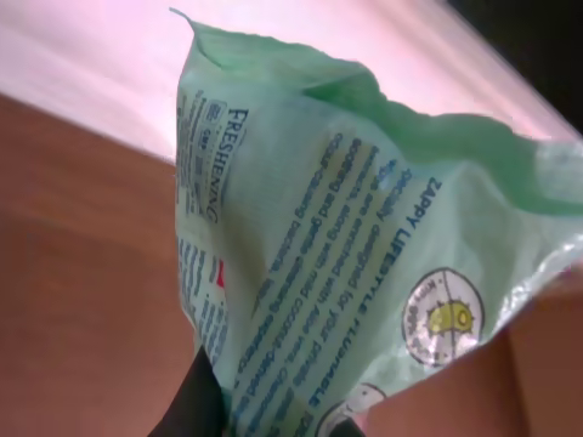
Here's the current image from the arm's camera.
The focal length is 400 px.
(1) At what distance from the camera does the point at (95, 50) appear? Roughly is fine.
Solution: 17 inches, roughly.
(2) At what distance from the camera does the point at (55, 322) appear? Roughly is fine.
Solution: 17 inches, roughly.
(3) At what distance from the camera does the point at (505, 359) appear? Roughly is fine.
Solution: 42 inches, roughly.
